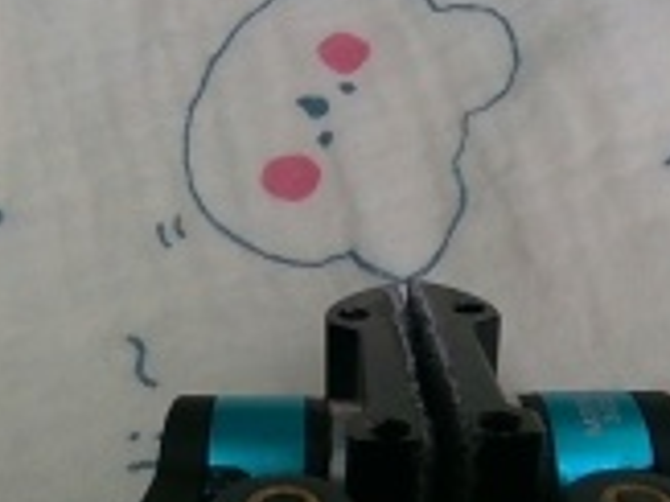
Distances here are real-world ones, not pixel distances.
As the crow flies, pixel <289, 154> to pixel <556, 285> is 0.043 m.
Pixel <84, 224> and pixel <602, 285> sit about 0.073 m from each other.
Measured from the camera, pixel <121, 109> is 0.141 m away.
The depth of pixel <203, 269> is 0.125 m.
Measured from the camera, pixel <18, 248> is 0.129 m away.
